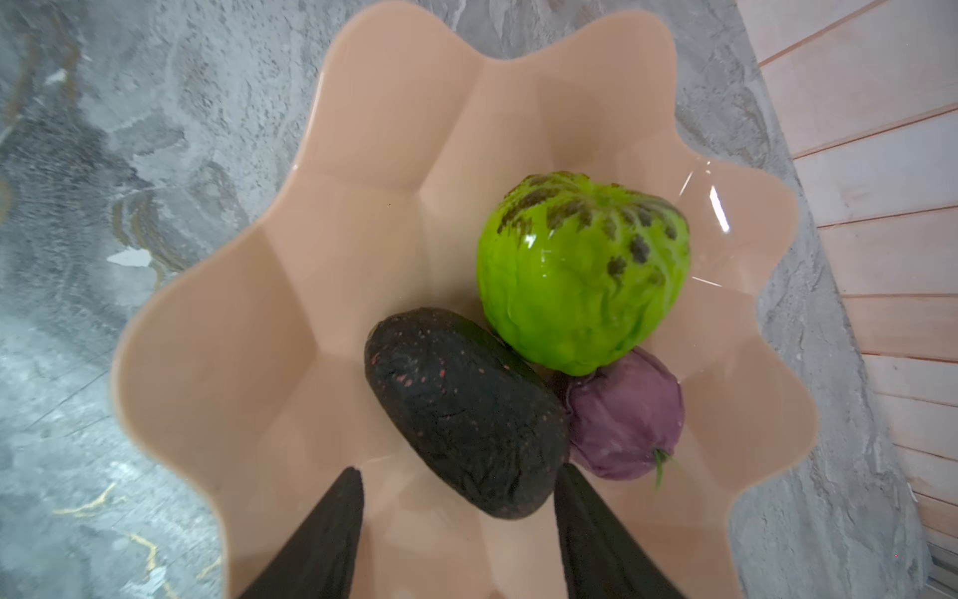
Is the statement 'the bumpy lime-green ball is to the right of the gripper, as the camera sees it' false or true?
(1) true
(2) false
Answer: 1
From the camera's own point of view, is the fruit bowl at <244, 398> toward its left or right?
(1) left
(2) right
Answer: 1
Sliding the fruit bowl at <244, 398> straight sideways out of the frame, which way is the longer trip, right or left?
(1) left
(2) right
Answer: 2
